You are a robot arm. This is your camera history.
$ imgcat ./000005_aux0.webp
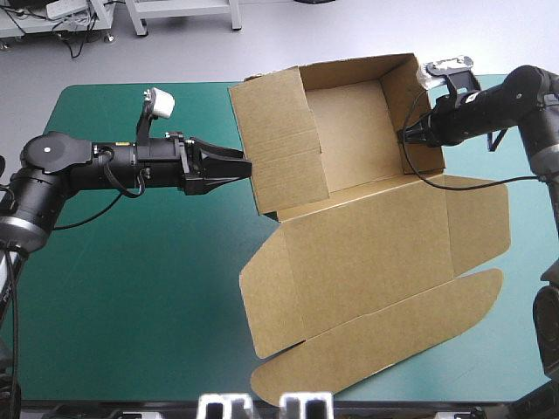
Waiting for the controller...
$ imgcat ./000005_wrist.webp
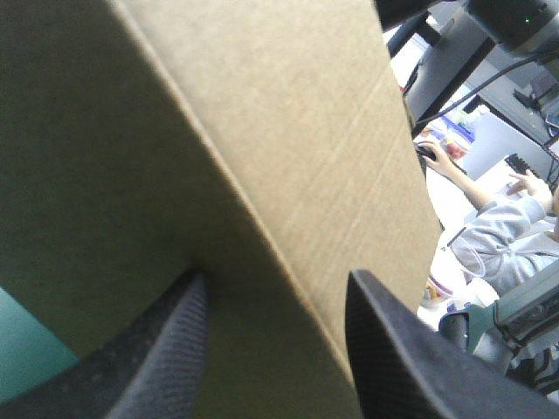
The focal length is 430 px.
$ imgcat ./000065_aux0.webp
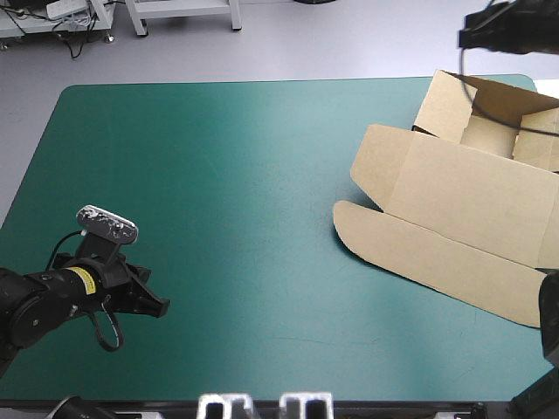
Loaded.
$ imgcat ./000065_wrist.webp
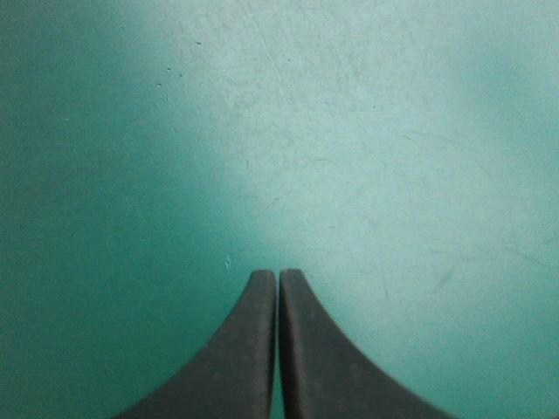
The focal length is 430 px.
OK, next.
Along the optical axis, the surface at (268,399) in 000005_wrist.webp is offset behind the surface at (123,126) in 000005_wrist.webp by 2.0 in.
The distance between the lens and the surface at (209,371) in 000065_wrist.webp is 2.8 in.
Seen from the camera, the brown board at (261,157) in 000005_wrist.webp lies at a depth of 4.5 in.
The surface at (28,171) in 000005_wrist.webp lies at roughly 4.6 in from the camera.
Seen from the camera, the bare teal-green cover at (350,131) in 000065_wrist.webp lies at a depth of 11.6 in.
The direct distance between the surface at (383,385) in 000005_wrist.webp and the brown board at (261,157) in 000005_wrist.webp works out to 2.4 in.
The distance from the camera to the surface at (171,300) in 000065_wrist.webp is 11.0 in.
